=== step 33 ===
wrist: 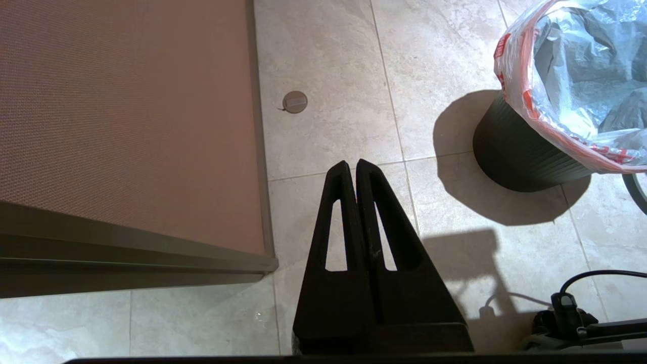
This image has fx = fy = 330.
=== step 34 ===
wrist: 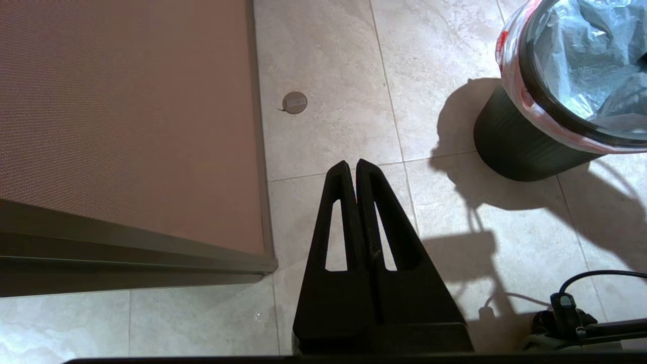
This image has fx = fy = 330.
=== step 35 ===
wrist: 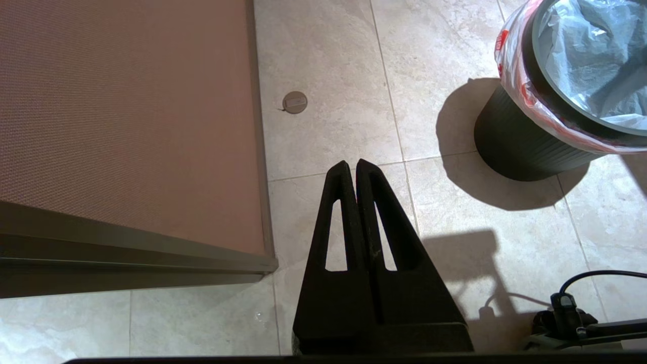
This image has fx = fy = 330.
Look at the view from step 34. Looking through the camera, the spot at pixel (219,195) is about 42 cm away.
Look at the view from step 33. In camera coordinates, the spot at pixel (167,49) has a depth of 33 cm.
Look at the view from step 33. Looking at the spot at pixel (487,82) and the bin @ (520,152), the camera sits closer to the bin @ (520,152).
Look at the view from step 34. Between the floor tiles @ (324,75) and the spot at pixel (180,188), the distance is 58 cm.
